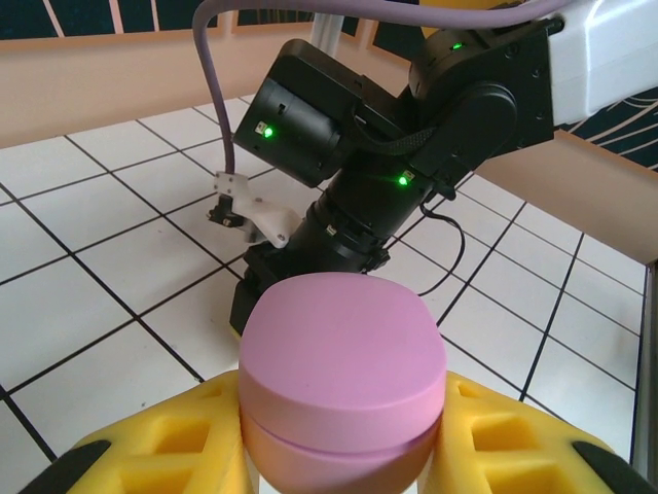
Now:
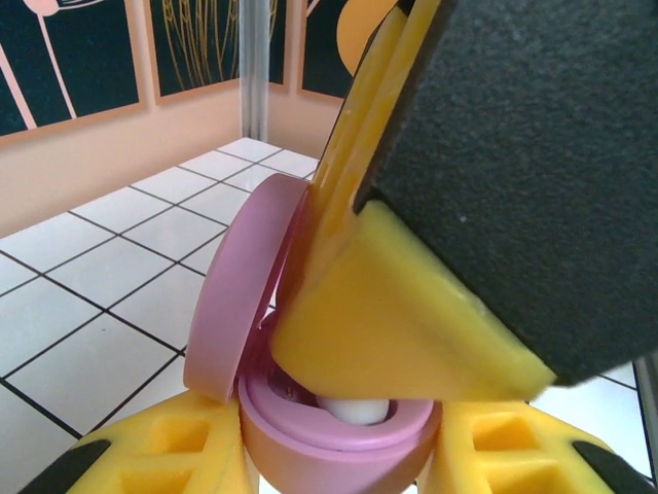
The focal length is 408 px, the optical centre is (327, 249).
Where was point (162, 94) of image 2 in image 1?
[239, 23]
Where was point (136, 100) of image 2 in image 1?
[214, 24]
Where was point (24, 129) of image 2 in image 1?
[112, 32]
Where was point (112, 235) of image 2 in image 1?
[174, 149]
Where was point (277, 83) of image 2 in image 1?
[348, 34]
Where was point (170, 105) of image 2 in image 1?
[243, 36]
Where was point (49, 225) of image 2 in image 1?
[118, 129]
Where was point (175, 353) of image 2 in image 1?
[220, 265]
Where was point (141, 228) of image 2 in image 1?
[200, 149]
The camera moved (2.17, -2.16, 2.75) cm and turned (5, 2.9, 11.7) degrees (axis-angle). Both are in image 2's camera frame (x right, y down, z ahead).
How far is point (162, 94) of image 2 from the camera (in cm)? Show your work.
In image 1: (239, 23)
Lens distortion: small
Without the rotation = (239, 23) rotated by (-5, -2.9, -11.7) degrees = (182, 88)
Shift in x = 182 - 162 = 20 px
Pixels from centre = 182 - 327 = -145 px
Depth = (focal length × move right - pixels from centre × move ahead) / shift = (408 × 2.17 - (-145) × 2.75) / 20 = (885.36 - (-398.75)) / 20 = 1284.11 / 20 = 64.2 cm
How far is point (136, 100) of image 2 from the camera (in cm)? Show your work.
In image 1: (214, 24)
Lens distortion: small
Without the rotation = (214, 24) rotated by (-5, -2.9, -11.7) degrees = (158, 93)
Shift in x = 158 - 136 = 22 px
Pixels from centre = 158 - 327 = -169 px
Depth = (focal length × move right - pixels from centre × move ahead) / shift = (408 × 2.17 - (-169) × 2.75) / 22 = (885.36 - (-464.75)) / 22 = 1350.11 / 22 = 61.4 cm
